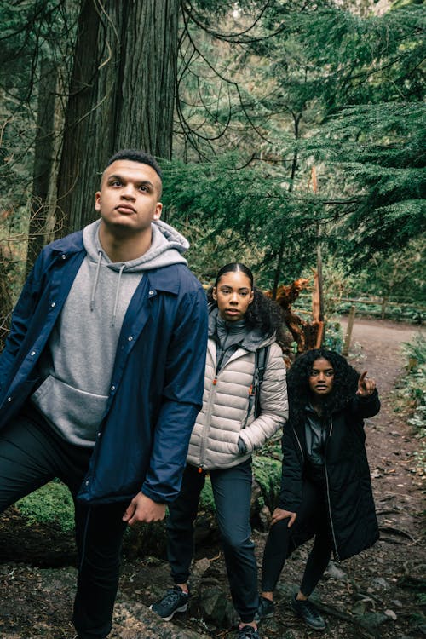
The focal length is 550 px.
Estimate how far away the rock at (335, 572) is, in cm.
493.0
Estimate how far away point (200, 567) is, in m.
4.449
